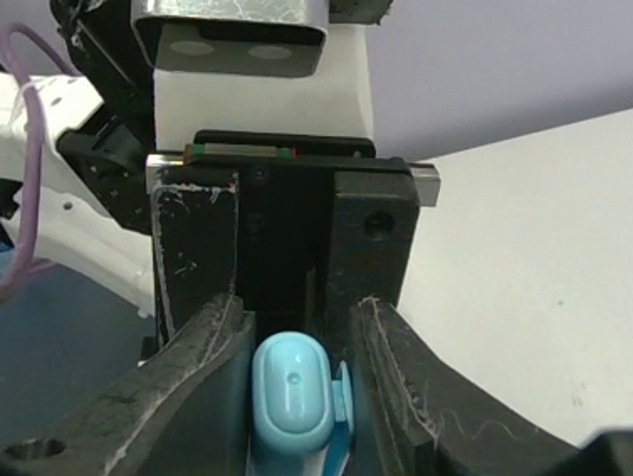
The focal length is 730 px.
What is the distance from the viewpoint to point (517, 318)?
1.938ft

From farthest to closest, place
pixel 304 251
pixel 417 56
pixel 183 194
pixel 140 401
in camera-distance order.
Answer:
pixel 417 56 → pixel 304 251 → pixel 183 194 → pixel 140 401

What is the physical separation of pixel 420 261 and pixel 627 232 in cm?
17.6

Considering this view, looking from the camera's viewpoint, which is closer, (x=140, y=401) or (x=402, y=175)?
(x=140, y=401)

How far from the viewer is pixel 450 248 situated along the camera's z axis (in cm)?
65.6

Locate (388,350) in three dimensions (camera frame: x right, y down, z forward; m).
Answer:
(0.011, 0.017, 0.111)

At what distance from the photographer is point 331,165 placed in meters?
0.187

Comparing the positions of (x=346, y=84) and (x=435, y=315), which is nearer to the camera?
(x=346, y=84)

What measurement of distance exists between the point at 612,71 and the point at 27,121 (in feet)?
1.785

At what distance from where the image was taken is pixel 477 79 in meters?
0.693

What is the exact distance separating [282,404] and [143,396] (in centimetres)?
3.3

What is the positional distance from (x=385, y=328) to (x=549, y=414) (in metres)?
0.455

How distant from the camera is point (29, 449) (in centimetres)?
7.3

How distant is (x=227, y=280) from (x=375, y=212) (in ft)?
0.136

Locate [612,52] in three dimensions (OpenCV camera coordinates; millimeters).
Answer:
(277, -173, 677)

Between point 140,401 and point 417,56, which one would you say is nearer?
point 140,401

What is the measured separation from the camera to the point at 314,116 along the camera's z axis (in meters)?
0.195

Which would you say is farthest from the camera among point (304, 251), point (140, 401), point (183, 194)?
point (304, 251)

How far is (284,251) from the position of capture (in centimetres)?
19.8

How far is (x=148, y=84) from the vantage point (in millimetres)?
259

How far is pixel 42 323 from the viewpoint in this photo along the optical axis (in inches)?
29.55

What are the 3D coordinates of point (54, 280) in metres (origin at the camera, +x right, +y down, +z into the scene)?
(-0.282, 0.045, 0.787)

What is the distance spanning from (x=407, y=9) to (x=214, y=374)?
1.911 ft
